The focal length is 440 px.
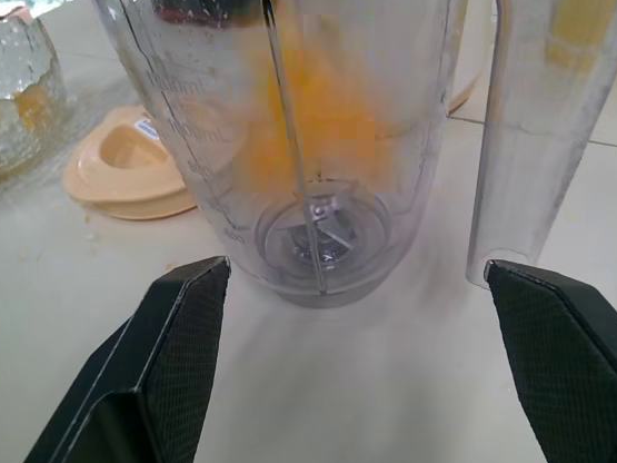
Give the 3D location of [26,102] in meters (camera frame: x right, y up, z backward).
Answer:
(-0.219, 0.100, -0.335)

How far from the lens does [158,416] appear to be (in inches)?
2.38

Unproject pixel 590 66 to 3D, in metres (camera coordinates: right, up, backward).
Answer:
(0.069, 0.040, -0.109)

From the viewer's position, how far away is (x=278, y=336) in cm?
20.4

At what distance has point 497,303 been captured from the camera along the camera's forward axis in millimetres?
99

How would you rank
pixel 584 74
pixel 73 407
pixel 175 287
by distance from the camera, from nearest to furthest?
pixel 73 407, pixel 175 287, pixel 584 74

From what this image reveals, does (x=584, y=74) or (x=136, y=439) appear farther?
(x=584, y=74)

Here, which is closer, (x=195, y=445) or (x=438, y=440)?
(x=195, y=445)

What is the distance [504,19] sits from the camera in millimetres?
107

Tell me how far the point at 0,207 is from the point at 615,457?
38.6 cm

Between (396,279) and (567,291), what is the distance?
14.1 centimetres

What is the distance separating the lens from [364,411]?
0.564 ft

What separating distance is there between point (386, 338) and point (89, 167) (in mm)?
236

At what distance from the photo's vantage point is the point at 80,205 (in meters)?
0.315

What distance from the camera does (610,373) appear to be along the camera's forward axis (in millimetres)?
61

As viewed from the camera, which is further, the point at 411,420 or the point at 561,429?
the point at 411,420

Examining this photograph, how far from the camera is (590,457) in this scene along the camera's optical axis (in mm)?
65

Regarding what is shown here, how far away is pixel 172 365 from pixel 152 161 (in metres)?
0.282

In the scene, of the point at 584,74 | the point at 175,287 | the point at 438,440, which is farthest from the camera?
the point at 438,440

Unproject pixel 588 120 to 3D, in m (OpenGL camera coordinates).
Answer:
(0.077, 0.030, -0.122)

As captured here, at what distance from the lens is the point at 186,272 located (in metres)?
0.088

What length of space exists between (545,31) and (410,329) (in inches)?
5.07

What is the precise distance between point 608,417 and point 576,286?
0.023 m
